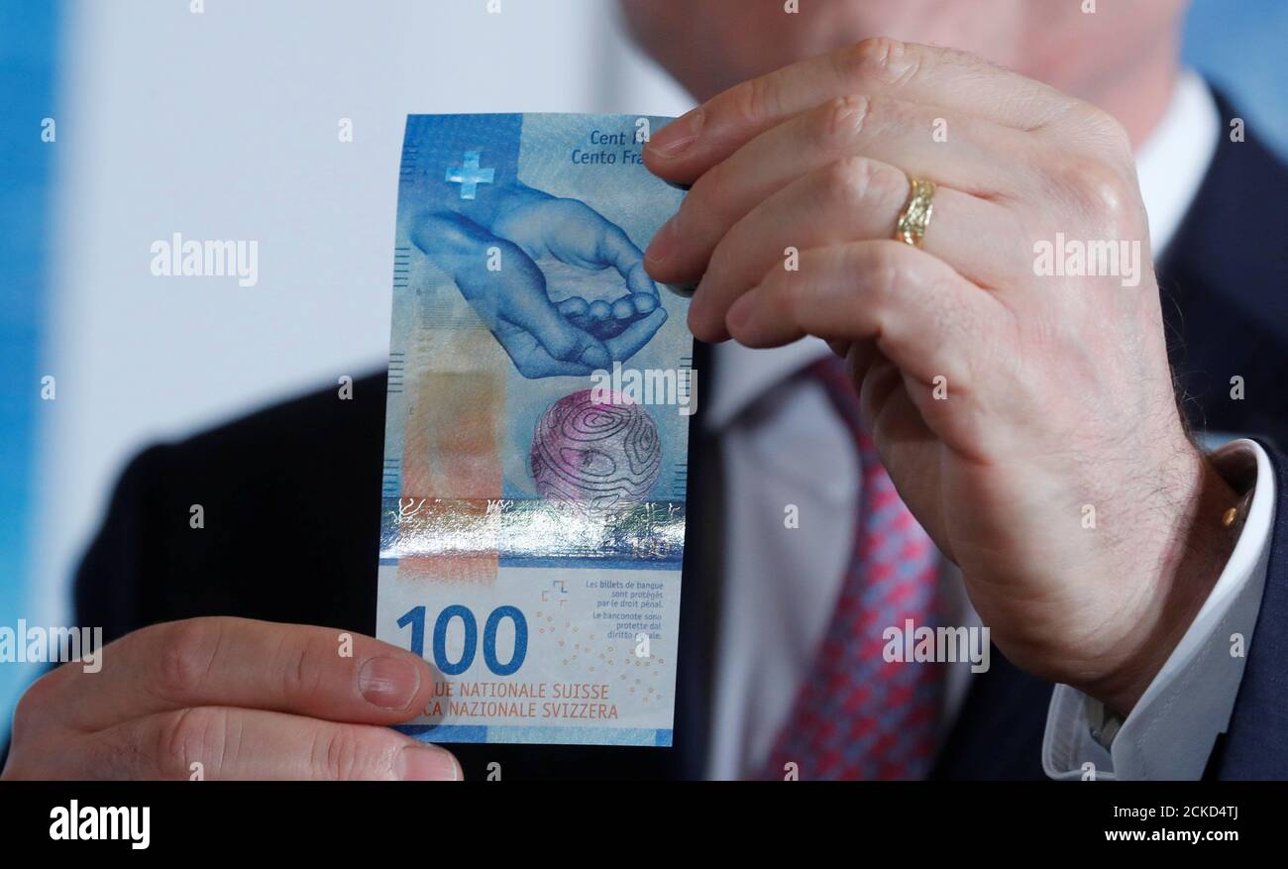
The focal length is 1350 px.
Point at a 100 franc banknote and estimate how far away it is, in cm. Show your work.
Pixel: (536, 429)
Opposite edges: (526, 115), (546, 738)
Apparent size = sqrt((546 - 526)**2 + (738 - 115)**2) = 623 px
Actual size ~ 15.0 cm
Depth = focal length * actual size / apparent size = 1350 * 15.0 / 623 = 32.5 cm
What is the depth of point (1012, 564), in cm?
27.1
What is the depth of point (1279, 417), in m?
0.35
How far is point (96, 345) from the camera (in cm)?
37.5
